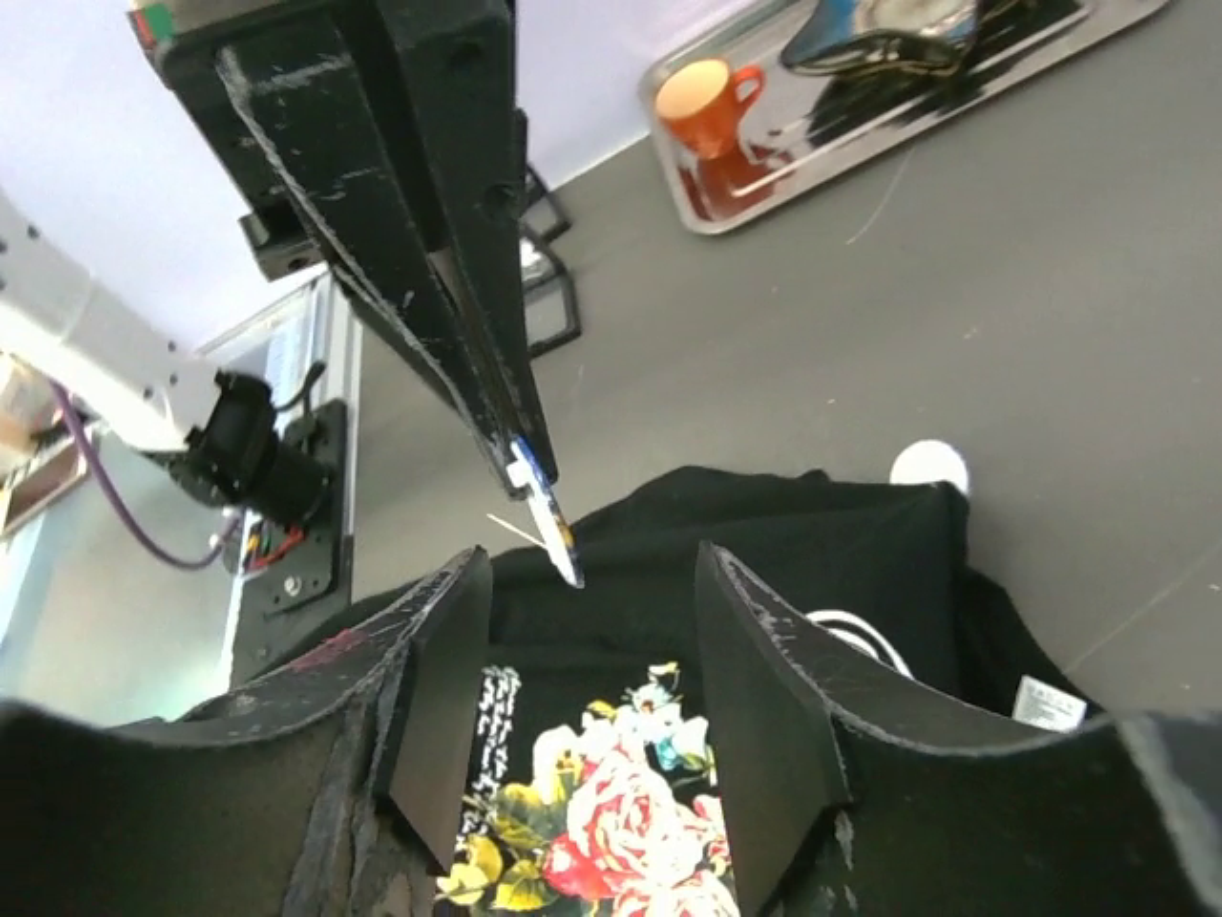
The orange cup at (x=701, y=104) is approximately 0.07 meters in width.
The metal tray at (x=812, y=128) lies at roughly 0.58 meters from the camera.
